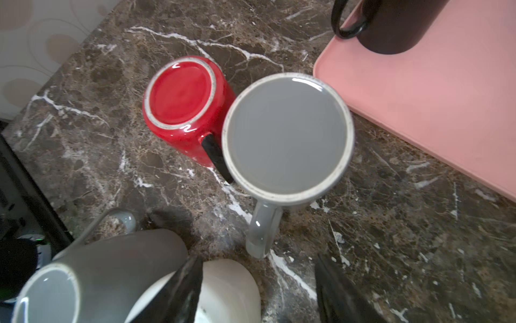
Which direction, left or right, do you sweep the red mug at (x=189, y=98) to get it closer to the gripper, as the camera sees it?
Right.
Answer true or false: the handle at (x=214, y=151) is to the right of the black mug at (x=393, y=24).
False.
If the gripper is at the image centre, which way, right or left, must it move in the image to reach the black mug at (x=393, y=24)?
Right.
Trimming the image upward from its lower edge, which of the black mug at (x=393, y=24) or the handle at (x=214, y=151) is the first to be trimmed off?
The handle.
